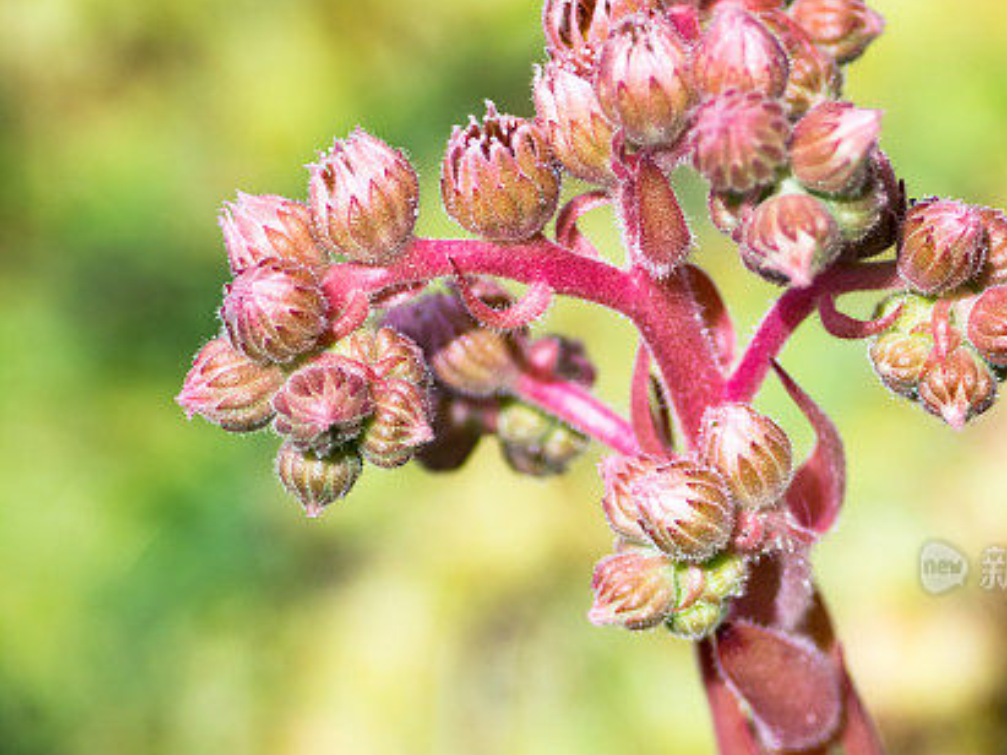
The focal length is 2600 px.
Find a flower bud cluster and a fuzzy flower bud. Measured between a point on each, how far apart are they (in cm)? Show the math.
Flower bud cluster: at (959, 310), depth ≈ 15.6 cm
Fuzzy flower bud: at (498, 177), depth ≈ 15.0 cm
Gap in the image plane ≈ 2.8 cm
Depth gap = 15.6 − 15.0 = 0.6 cm
Straight-line distance = √(gap in the image plane² + depth gap²) = √(2.8² + 0.6²) = 2.9 cm
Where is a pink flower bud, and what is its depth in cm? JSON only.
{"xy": [363, 199], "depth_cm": 15.2}
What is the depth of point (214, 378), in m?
0.156
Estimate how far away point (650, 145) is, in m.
0.151
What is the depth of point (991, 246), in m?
0.158
